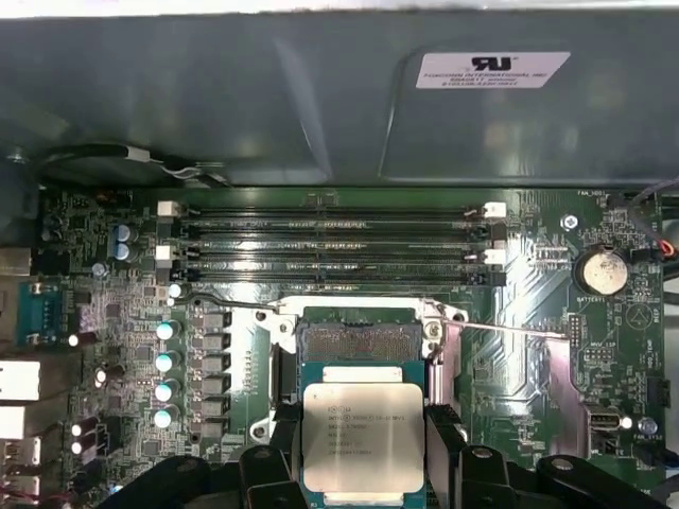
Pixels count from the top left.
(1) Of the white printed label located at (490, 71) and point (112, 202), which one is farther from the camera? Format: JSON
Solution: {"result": "point (112, 202)"}
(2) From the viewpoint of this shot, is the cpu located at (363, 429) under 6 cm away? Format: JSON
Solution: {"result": false}
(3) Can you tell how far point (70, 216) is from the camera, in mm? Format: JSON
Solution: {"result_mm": 213}
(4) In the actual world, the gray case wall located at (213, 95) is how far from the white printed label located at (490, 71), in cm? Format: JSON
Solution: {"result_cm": 7.0}
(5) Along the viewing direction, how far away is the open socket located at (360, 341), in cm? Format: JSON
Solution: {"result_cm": 19.8}
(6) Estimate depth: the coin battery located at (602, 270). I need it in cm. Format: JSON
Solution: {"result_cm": 19.3}
